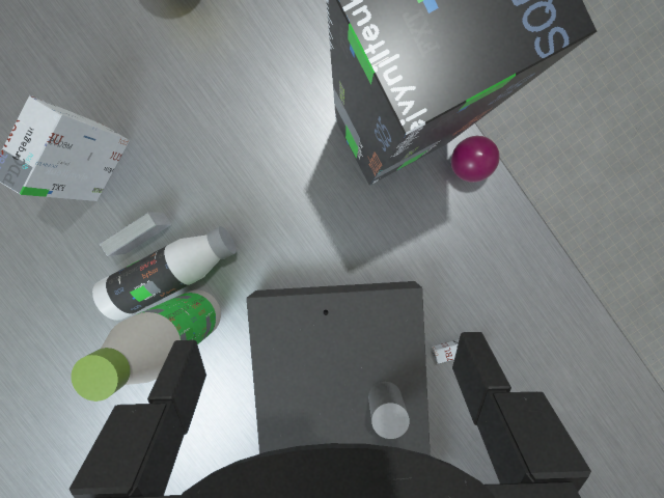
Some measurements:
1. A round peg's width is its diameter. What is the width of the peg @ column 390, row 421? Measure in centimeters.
3.2 centimetres
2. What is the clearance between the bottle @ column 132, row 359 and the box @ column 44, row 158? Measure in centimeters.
13.2 centimetres
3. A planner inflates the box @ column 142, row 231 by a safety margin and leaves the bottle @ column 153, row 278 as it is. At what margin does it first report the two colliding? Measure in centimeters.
1.6 centimetres
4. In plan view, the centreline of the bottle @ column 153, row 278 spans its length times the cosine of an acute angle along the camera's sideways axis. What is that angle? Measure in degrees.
27 deg
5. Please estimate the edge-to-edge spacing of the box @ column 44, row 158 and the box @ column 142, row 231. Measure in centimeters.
4.7 centimetres
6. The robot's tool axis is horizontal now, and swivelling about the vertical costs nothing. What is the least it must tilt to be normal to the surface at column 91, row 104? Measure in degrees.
90 deg
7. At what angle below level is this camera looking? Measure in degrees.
85 deg
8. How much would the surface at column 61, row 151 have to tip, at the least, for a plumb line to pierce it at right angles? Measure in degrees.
90 deg
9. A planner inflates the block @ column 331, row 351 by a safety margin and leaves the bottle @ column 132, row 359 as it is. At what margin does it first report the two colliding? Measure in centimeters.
3.9 centimetres
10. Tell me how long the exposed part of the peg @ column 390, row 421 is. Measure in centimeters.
4.1 centimetres
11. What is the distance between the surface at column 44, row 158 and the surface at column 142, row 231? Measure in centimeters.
9.4 centimetres
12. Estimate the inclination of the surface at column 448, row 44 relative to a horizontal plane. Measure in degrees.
0 deg
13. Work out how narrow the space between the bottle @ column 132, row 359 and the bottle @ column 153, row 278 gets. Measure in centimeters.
0.4 centimetres
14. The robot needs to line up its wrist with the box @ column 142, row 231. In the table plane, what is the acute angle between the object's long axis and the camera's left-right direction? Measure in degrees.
31 deg
